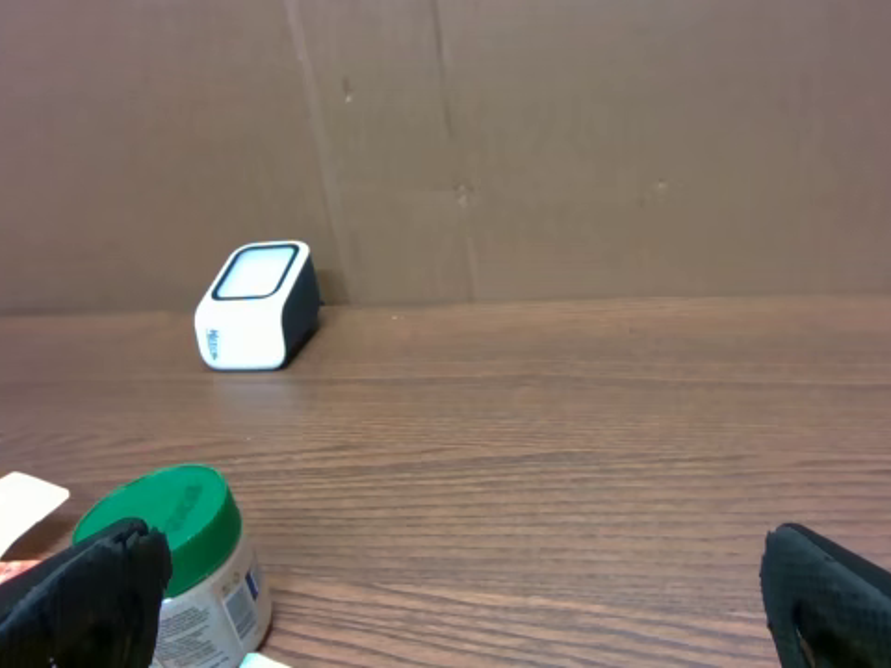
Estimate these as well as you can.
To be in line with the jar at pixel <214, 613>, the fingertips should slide 12 cm left.
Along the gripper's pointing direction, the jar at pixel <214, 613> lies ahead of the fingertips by 12 cm.
